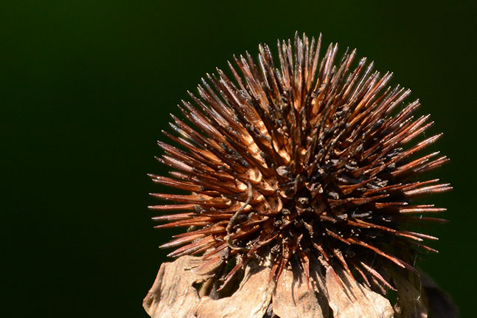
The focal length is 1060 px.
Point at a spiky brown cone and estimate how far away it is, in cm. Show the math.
Pixel: (299, 165)
Edge pixels: (162, 156), (450, 187)
Span in the image = √((450 − 162)² + (187 − 156)²) = 290 px
Physical span ≈ 3.3 cm
Depth = focal length × physical span ÷ span in the image = 1060 × 3.3 ÷ 290 = 12.1 cm
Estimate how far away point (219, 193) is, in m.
0.120
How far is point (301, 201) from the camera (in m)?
0.116
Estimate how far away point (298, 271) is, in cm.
11.8
